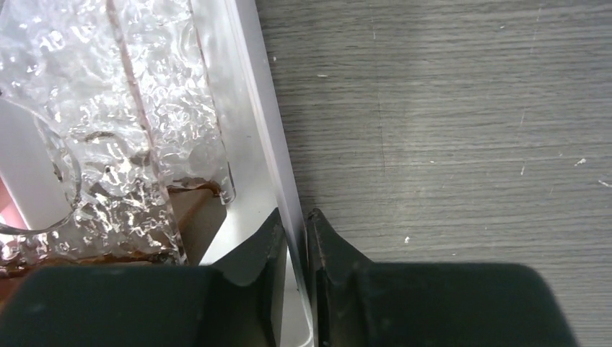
**Pixel 53,238 — depth, in m? Just the number.**
0.086

**Which one's nearer, pixel 532,56 or pixel 70,316?**
pixel 70,316

**Guess how far pixel 403,200 is from the lens. [m] Just the number.**
0.152

**Guess how far pixel 529,184 is from the lens. [m] Just the number.**
0.148

**How much distance lies between pixel 403,200 and pixel 182,138, point to point, in m? Just the number.**
0.108

**i need the depth for pixel 182,138
[m] Just the number.**
0.140

